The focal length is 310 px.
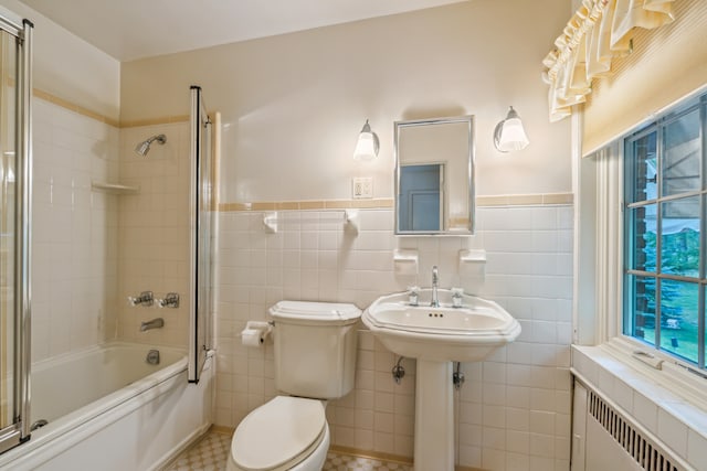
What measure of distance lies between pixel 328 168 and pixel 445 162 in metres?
0.62

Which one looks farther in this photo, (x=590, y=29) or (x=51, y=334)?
(x=51, y=334)

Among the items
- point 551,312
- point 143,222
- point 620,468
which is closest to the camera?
point 620,468

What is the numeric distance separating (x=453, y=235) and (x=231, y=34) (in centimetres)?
171

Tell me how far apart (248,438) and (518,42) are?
2.10 metres

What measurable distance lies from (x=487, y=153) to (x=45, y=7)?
94.2 inches

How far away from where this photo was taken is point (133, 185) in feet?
6.57

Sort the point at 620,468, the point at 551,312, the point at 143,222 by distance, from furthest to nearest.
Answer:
1. the point at 143,222
2. the point at 551,312
3. the point at 620,468

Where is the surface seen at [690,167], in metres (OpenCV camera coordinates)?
(1.08, -0.22, 0.97)

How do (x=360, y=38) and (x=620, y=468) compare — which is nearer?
(x=620, y=468)

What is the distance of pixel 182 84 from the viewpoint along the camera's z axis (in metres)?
1.94

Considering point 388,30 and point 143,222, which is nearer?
point 388,30

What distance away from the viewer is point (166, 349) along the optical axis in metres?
1.89

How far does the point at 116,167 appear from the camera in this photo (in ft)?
6.64

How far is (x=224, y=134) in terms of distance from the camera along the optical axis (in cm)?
185

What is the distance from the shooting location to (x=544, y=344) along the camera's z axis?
1440 millimetres

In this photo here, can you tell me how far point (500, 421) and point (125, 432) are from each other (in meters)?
1.69

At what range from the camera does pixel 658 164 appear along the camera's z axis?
1106 mm

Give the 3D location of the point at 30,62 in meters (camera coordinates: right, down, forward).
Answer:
(-1.02, -0.55, 0.97)

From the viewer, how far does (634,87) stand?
1012 mm

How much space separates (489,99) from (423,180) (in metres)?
0.50

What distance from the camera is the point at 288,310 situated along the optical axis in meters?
1.53

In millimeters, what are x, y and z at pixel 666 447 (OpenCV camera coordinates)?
(889, 602, 866)
